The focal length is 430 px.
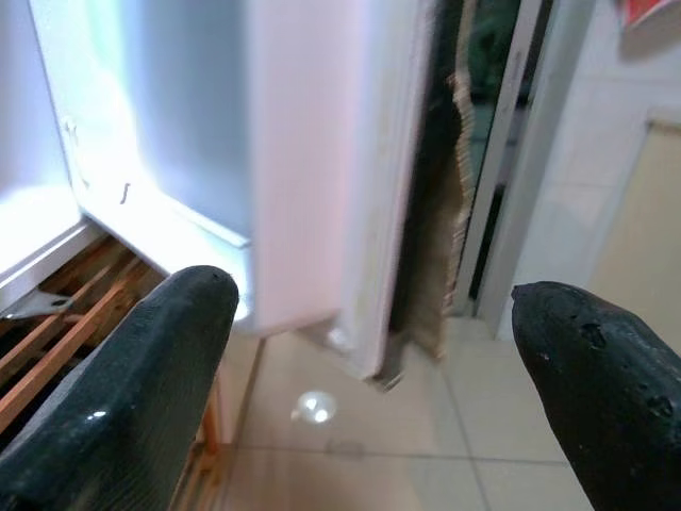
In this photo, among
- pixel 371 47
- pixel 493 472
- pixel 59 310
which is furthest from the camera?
pixel 493 472

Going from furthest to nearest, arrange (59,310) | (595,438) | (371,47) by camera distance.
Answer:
1. (59,310)
2. (371,47)
3. (595,438)

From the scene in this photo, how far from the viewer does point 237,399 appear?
3.061 ft

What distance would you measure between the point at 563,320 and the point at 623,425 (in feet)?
0.065

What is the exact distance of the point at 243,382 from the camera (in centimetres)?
95.9

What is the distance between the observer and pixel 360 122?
27.3 centimetres

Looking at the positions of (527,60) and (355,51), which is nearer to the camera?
(355,51)

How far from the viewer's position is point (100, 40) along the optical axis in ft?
1.421

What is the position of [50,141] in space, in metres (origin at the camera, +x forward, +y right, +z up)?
(0.492, -0.337, 0.125)

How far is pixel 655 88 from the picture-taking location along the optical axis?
0.977 m

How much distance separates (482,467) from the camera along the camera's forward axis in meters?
0.933

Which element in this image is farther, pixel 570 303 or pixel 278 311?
pixel 278 311

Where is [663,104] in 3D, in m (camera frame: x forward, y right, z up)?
(0.988, 0.734, 0.333)

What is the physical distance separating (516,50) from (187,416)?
123.5cm

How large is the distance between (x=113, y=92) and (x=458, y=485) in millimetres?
927

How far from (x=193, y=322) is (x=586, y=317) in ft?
0.231

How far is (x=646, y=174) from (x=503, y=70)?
42.9 cm

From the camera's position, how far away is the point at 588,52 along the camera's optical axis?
3.158ft

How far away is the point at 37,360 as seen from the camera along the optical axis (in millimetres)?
374

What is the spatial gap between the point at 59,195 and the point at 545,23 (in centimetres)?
110.9

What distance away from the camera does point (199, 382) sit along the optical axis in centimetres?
7.9

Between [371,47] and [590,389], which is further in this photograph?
[371,47]

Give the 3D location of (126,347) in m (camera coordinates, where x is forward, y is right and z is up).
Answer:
(0.064, -0.033, -0.015)
